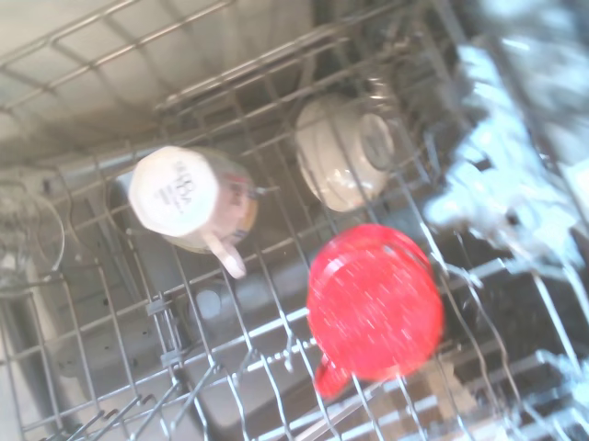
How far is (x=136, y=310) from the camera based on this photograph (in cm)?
47.2

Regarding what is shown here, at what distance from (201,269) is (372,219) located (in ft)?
0.493

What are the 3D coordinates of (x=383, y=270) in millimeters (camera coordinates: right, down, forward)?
(49, 28, 333)

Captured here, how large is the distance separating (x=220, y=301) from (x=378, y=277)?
17.1 centimetres

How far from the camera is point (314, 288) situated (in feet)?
1.125

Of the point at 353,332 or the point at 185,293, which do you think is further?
the point at 185,293

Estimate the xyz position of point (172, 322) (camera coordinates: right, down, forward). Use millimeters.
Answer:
(-107, 81, 457)

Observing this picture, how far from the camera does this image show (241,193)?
1.361ft

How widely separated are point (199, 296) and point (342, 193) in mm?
147

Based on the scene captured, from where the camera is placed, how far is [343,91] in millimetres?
471

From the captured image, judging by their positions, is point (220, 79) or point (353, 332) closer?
point (353, 332)

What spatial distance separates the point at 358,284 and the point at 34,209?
29.9 cm

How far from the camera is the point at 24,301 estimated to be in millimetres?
484

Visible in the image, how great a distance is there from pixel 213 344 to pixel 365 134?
0.215 metres

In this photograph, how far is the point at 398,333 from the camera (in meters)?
0.329

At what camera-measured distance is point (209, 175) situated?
1.216 ft

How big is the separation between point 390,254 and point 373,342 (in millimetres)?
54

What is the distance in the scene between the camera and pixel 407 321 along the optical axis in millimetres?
329

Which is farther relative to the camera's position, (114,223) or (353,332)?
(114,223)

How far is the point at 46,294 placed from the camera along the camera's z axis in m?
0.484

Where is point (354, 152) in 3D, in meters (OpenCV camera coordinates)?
(0.044, -0.059, 0.459)
